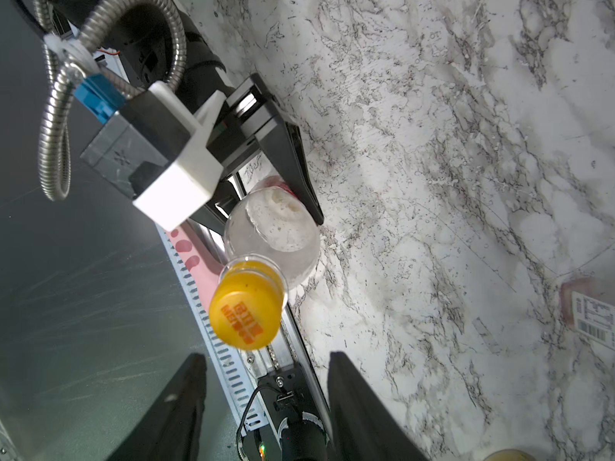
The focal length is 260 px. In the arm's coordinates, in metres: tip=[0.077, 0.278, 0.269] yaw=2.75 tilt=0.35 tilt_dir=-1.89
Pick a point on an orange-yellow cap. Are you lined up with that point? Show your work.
Orange-yellow cap: at (245, 309)
Going straight down, the gripper lands at: (277, 241)
Error right in the image ≈ -0.010 m
Error up in the image ≈ 0.021 m, ignoring height (the point only appears below the landing spot because of the viewpoint)
Image right, in the arm's axes = (cos(yaw), sin(yaw)) = (cos(2.75), sin(2.75)) = (-0.924, 0.382)
Image up, in the arm's axes = (-sin(yaw), cos(yaw)) = (-0.382, -0.924)
Move = error right × image right + error up × image up = -0.010 × (-0.924, 0.382) + 0.021 × (-0.382, -0.924) = (0.001, -0.023) m
Goal = tip + move = (0.077, 0.278) + (0.001, -0.023) = (0.078, 0.255) m
Distance to move = √(0.001² + (-0.023)²) = 0.023 m
Lined up (within 0.02 m)? 0.023 ≥ 0.02, so no
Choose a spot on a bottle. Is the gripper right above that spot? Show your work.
Bottle: at (271, 232)
Going straight down, the gripper lands at: (277, 241)
Error right in the image ≈ -0.003 m
Error up in the image ≈ 0.039 m
Image right, in the arm's axes = (cos(yaw), sin(yaw)) = (cos(2.75), sin(2.75)) = (-0.924, 0.382)
Image up, in the arm's axes = (-sin(yaw), cos(yaw)) = (-0.382, -0.924)
Move = error right × image right + error up × image up = -0.003 × (-0.924, 0.382) + 0.039 × (-0.382, -0.924) = (-0.012, -0.037) m
Goal = tip + move = (0.077, 0.278) + (-0.012, -0.037) = (0.065, 0.241) m
Distance to move = √((-0.012)² + (-0.037)²) = 0.039 m
Lined up (within 0.02 m)? 0.039 ≥ 0.02, so no
